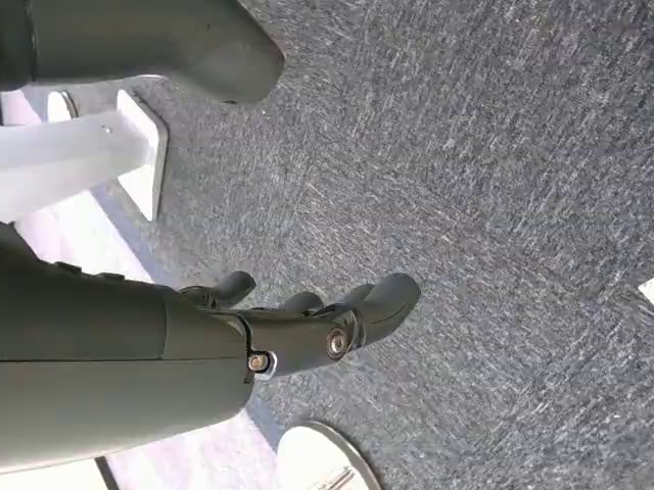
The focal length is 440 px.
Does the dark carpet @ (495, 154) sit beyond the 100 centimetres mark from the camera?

no

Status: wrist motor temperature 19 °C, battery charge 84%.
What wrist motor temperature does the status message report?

The wrist motor temperature is reported as 19 °C.

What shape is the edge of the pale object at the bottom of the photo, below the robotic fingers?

Curved and rounded

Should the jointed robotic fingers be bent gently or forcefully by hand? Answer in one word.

Gently

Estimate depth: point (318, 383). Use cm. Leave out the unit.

100.5

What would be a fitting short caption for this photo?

Robot hand above a carpeted floor

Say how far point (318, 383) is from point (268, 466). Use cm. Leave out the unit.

46.4

